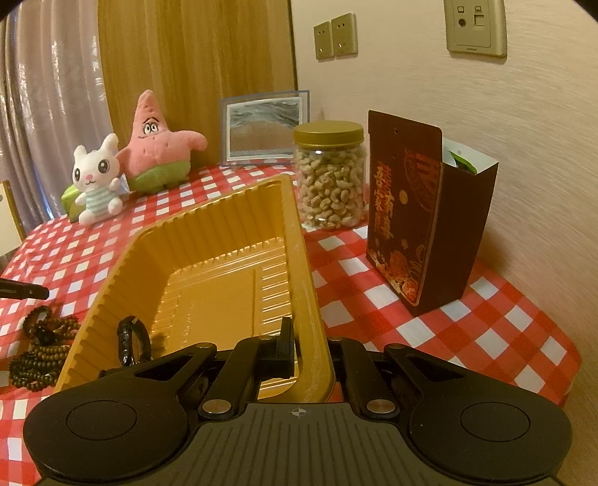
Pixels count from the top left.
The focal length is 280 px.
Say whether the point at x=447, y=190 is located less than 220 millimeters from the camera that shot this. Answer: yes
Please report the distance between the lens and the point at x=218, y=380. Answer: 66 millimeters
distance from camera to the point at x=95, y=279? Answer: 337 millimeters
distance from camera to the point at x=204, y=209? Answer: 278 millimeters
